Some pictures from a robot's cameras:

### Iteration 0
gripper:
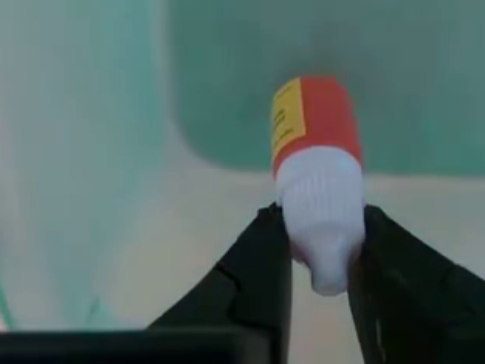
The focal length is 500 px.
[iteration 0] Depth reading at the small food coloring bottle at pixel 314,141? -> approximately 3.8 in

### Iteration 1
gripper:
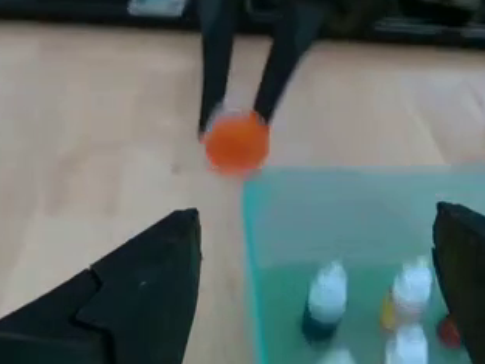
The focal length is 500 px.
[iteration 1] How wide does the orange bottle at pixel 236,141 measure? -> approximately 0.9 in
